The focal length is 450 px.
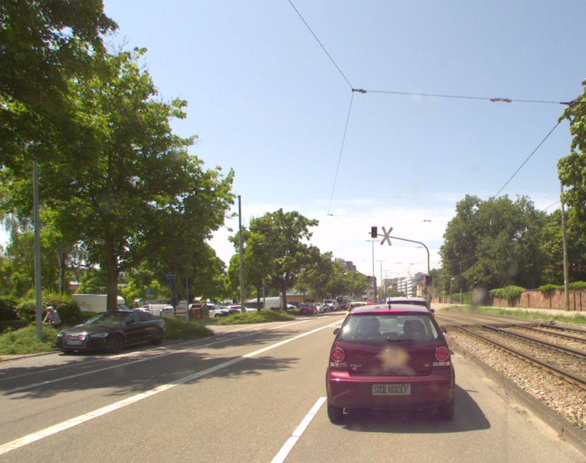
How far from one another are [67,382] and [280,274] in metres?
41.5

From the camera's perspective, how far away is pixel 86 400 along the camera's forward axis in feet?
25.0

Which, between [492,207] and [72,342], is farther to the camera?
[492,207]

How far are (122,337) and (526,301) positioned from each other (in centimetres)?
4243

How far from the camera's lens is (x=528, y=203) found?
65.1 meters

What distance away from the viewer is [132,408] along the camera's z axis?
22.2 ft

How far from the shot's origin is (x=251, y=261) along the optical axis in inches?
1606

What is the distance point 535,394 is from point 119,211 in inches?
775

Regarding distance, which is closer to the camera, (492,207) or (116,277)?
(116,277)

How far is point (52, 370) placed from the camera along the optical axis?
12.9 m

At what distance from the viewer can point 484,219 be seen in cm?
6539

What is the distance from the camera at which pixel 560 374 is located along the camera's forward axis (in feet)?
24.1

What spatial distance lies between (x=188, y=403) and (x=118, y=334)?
11.3 metres

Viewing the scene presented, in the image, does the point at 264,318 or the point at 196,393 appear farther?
the point at 264,318

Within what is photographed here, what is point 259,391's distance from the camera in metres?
7.52

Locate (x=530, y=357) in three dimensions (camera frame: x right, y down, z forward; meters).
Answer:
(5.66, 2.92, 9.46)

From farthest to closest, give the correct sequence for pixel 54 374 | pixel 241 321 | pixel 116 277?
1. pixel 241 321
2. pixel 116 277
3. pixel 54 374

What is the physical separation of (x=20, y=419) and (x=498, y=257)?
2594 inches

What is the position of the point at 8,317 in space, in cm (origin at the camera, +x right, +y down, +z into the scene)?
(-1314, 428, 2425)

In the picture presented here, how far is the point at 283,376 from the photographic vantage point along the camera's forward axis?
8.95 metres

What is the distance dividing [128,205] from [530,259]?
62839 mm

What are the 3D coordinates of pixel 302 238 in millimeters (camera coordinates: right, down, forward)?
(1599, 956, 54023)

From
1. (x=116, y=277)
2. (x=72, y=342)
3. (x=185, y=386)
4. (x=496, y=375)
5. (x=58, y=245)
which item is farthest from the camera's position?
(x=58, y=245)
